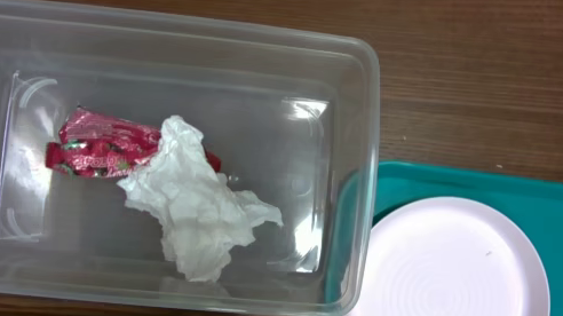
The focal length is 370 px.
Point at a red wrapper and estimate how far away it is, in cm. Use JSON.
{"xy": [93, 151], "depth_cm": 28.8}
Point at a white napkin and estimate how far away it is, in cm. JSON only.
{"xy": [196, 203], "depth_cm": 29.3}
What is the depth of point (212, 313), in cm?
33.5
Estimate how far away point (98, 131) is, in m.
0.285
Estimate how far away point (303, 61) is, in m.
0.267
